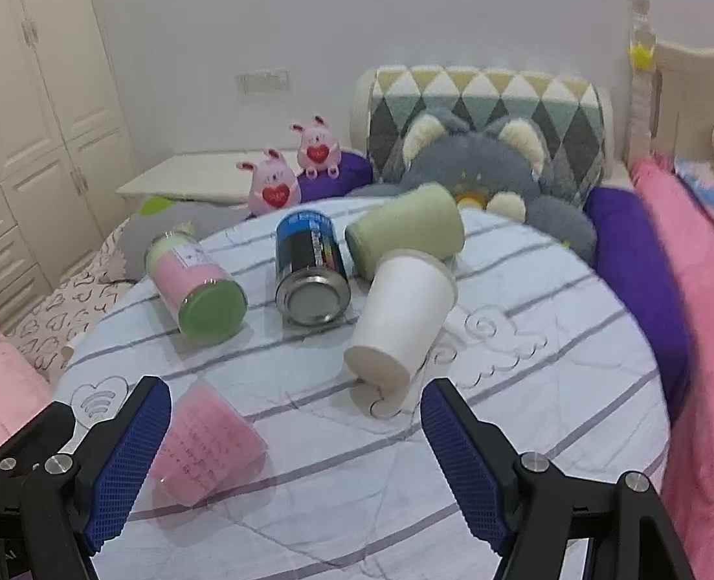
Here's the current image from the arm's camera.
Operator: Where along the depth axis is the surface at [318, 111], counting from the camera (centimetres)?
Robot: 136.3cm
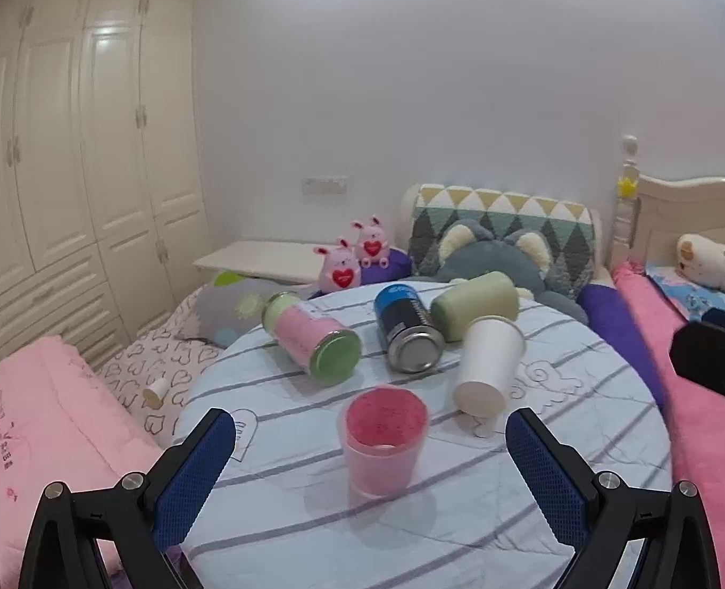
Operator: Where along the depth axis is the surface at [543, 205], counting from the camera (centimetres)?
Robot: 103.4cm
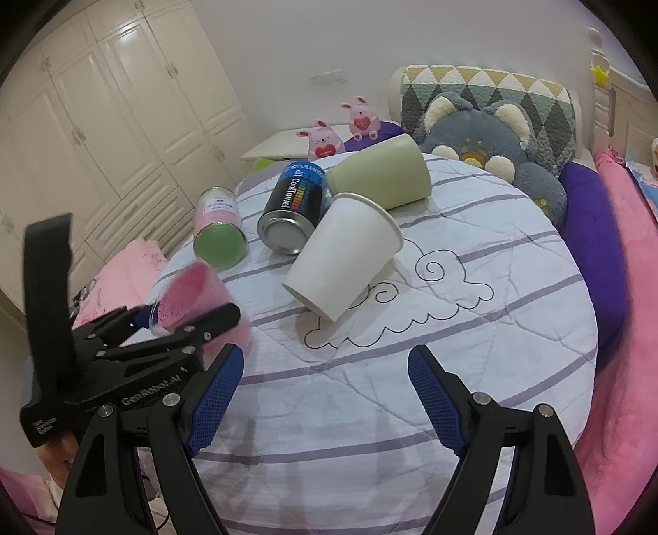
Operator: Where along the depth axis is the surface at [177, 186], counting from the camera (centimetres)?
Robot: 157.0cm
